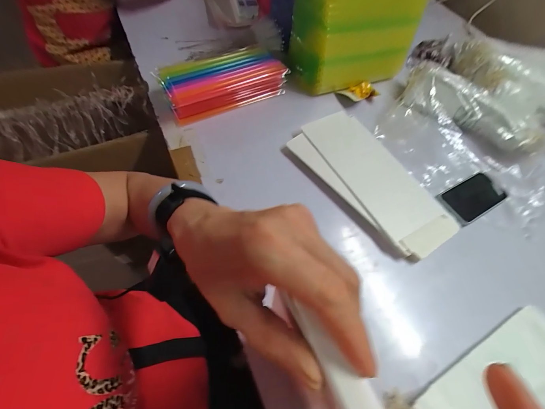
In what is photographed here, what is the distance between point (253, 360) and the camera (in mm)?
357

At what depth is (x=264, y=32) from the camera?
67.6cm

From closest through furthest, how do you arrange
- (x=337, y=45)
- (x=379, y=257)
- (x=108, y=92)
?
(x=379, y=257) < (x=337, y=45) < (x=108, y=92)

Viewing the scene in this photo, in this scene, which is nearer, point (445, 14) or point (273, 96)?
point (273, 96)

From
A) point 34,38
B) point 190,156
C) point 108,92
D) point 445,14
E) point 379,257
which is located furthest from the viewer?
point 445,14

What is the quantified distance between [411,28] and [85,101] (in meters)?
0.829

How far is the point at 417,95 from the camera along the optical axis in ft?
2.078

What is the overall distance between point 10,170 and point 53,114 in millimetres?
503

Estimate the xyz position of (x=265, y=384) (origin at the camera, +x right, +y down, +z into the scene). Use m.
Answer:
(-0.009, 0.240, 0.344)

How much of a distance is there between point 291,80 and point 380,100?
0.239 m

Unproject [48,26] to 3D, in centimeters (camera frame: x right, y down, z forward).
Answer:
(-61.5, -48.9, 70.9)

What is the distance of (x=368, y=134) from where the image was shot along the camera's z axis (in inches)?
23.17

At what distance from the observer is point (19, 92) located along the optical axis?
65.8cm

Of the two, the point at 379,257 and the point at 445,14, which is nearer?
the point at 379,257

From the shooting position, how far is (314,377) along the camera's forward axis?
12.1cm

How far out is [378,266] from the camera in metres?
0.448

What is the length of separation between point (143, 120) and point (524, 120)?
2.930 feet

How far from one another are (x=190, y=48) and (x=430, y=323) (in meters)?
0.824

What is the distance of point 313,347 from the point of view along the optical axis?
0.412ft

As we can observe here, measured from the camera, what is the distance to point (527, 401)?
0.097 m

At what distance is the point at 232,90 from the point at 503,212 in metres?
0.636

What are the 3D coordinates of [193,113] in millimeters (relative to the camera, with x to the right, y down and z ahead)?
(-173, -199, 564)
